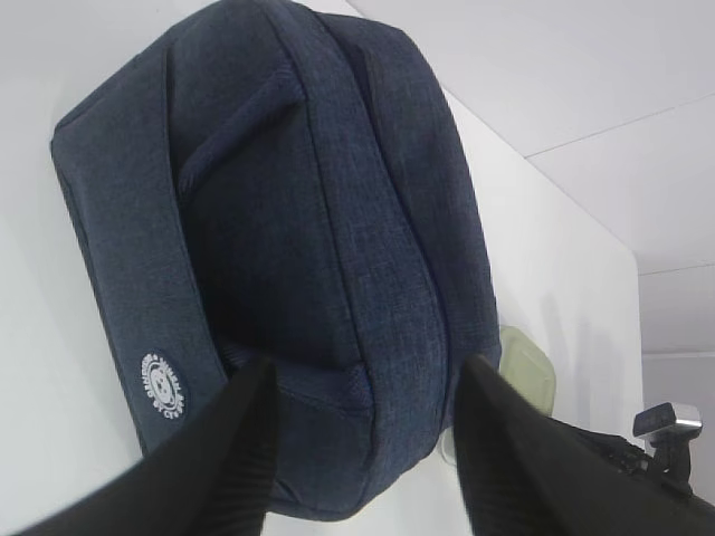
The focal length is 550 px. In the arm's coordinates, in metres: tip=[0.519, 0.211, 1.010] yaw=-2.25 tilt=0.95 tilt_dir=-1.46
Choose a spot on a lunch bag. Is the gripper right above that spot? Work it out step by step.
Lunch bag: pixel (302, 257)
Spot straight below the gripper: (33, 390)
Error right in the image: about 0.034 m
Error up in the image: about 0.048 m
Image right, in the arm's axes = (cos(yaw), sin(yaw)) = (cos(-2.25), sin(-2.25)) = (-0.628, -0.778)
Image up, in the arm's axes = (-sin(yaw), cos(yaw)) = (0.778, -0.628)
Move = error right * image right + error up * image up = 0.034 * (-0.628, -0.778) + 0.048 * (0.778, -0.628) = (0.016, -0.057) m
Target = tip + move = (0.519, 0.211) + (0.016, -0.057) = (0.535, 0.154) m
Distance to move = sqrt(0.016^2 + (-0.057)^2) = 0.059 m
Lined up (within 0.02 m)? 0.059 >= 0.02, so no
